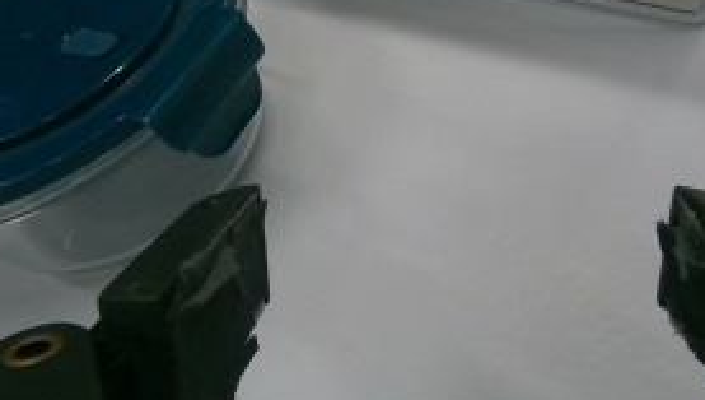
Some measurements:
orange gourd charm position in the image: Orange gourd charm not found
